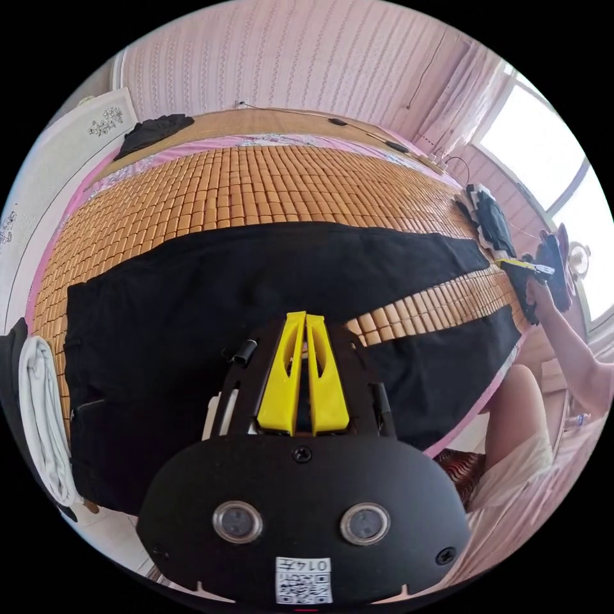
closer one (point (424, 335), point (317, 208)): point (424, 335)
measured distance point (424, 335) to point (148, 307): 414 mm
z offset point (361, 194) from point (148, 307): 208 mm
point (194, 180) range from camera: 315 mm
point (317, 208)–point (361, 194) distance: 162 mm
